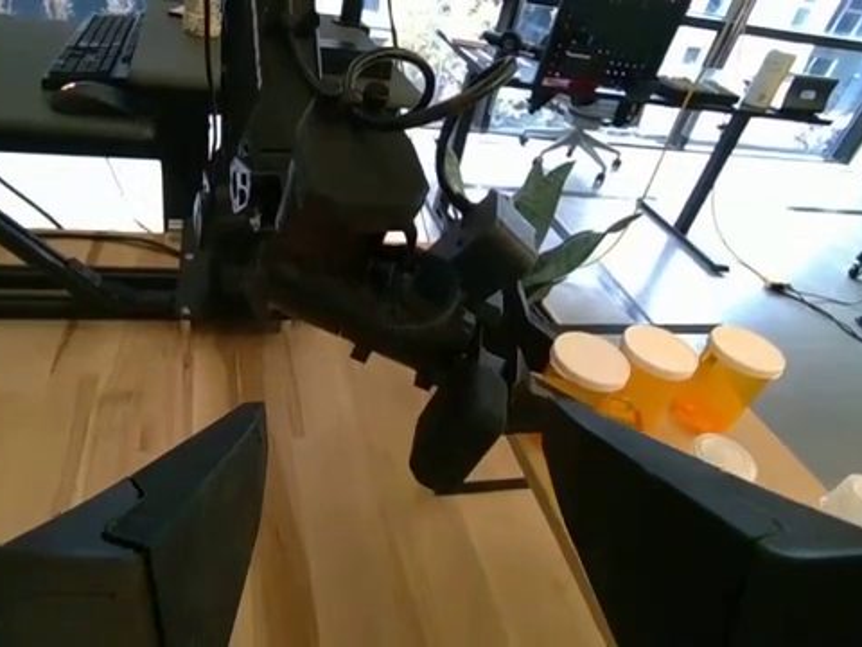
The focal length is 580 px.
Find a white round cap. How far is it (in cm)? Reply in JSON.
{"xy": [589, 362], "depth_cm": 33.8}
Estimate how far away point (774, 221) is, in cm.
343.3
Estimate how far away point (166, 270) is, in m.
0.669
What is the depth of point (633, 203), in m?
3.348
